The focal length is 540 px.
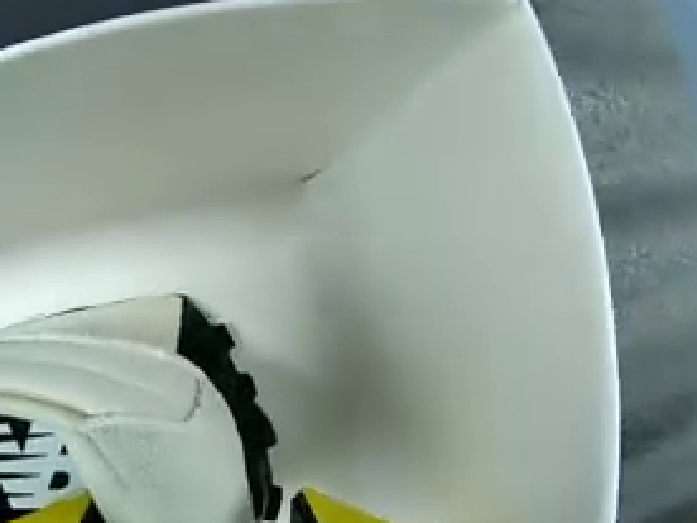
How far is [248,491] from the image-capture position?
0.326 ft

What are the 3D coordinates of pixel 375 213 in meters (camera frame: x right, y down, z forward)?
(0.007, -0.012, 0.132)

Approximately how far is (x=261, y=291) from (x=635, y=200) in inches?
7.30

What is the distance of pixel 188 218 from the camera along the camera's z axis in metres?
0.18

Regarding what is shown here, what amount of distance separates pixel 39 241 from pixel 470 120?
0.516 feet

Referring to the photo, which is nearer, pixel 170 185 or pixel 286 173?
pixel 170 185

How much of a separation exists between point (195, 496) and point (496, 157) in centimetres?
7.4

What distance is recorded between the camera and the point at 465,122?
0.07 m

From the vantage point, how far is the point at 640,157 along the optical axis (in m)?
0.24

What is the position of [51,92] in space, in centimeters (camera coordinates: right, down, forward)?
(-3.4, -2.1, 5.5)

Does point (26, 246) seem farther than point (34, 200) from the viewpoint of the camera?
Yes

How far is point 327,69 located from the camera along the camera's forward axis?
71 millimetres

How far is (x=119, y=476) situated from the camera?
7.6 centimetres

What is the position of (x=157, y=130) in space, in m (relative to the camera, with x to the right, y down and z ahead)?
(-0.031, -0.023, 0.084)

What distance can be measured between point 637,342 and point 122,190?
0.24 m

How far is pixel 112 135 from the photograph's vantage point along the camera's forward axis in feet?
0.26

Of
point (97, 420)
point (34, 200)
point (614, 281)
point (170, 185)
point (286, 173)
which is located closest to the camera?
point (97, 420)

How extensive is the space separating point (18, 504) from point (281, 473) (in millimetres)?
96

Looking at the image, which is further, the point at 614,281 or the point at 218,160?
the point at 614,281

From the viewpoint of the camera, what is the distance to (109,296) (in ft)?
0.57

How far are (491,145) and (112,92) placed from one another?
1.98 inches

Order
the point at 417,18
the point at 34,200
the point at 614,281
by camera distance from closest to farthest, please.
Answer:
the point at 417,18
the point at 34,200
the point at 614,281

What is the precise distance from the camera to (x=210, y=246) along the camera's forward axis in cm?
18.3
